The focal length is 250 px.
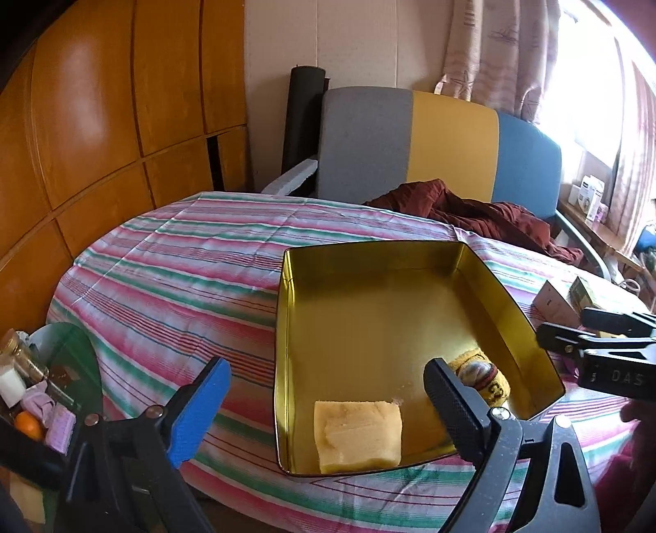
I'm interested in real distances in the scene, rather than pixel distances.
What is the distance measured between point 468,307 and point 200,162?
114.4 centimetres

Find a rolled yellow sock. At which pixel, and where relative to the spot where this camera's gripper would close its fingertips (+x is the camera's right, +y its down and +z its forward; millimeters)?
(485,379), offset (134, 42, 40)

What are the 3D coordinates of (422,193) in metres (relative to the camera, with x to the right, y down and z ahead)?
(0.259, -0.250, 0.609)

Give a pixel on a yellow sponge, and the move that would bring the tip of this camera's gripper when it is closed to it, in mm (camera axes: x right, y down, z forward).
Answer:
[356, 436], offset (23, 78, 35)

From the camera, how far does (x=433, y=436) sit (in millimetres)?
191

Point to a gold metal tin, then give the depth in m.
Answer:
(369, 258), 0.361 m

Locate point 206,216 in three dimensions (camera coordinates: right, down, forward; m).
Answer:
(-0.298, -0.174, 0.556)

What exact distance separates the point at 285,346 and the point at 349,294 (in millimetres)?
124

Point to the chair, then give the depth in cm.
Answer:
[410, 143], 85.5 cm

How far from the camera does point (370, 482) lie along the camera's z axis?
0.162 meters

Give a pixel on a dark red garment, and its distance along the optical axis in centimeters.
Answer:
(471, 209), 59.0 centimeters

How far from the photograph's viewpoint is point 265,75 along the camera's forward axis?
0.983 m

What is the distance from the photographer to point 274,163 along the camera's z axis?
133.4cm

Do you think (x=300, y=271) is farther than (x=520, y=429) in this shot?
Yes

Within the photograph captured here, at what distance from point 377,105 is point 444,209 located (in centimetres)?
58.1

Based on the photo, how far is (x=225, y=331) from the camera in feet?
0.967

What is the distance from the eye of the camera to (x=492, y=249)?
0.442 meters

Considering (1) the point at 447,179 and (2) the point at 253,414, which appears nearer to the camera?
(2) the point at 253,414

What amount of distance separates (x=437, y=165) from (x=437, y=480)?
1.028 meters

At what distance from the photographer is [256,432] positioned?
0.201 meters

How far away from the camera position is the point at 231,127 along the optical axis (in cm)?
105.2
